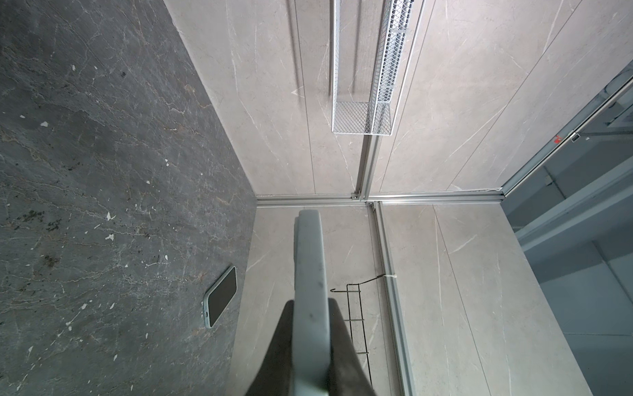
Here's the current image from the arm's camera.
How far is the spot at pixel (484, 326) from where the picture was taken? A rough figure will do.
approximately 71 cm
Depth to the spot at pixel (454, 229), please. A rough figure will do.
approximately 86 cm
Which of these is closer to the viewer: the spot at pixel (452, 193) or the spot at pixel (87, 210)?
the spot at pixel (87, 210)
